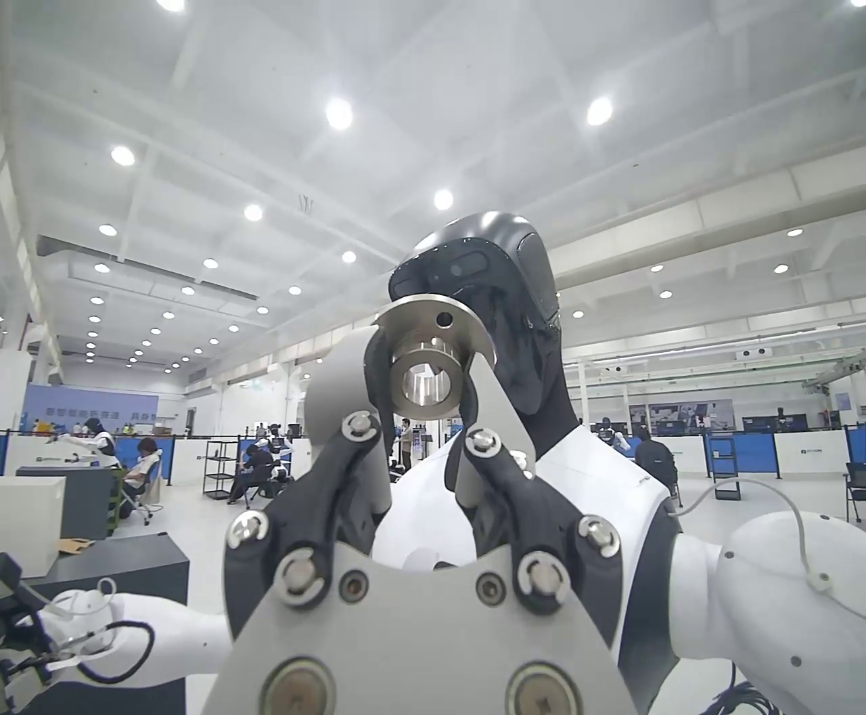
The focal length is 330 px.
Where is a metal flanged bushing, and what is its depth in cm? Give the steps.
Position in the image: (434, 336)
Endpoints: (425, 293), (451, 414)
Apparent size = √((451 - 425)² + (414 - 293)²) = 124 px
Real size ≈ 5.1 cm
Distance = focal length × real size / apparent size = 330 × 5.1 / 124 = 13.6 cm
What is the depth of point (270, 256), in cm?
618.1
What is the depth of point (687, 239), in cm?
519.4
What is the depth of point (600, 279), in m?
6.38
